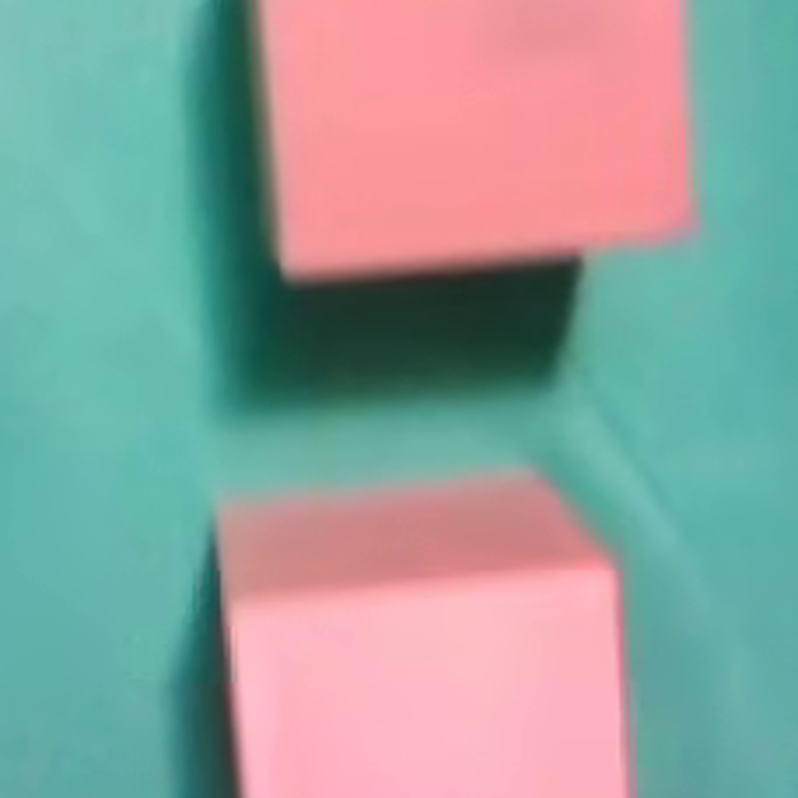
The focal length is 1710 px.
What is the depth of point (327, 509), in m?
0.152
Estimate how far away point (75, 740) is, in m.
0.157
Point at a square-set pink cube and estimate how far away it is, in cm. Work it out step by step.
Pixel: (425, 638)
Opposite edges: (239, 751), (626, 716)
Size in pixels = √((626 - 239)² + (751 - 716)²) = 389 px
True size ≈ 2.9 cm
Distance from the camera = focal length · true size / size in pixels = 1710 · 2.9 / 389 = 12.7 cm
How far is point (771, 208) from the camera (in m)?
0.155
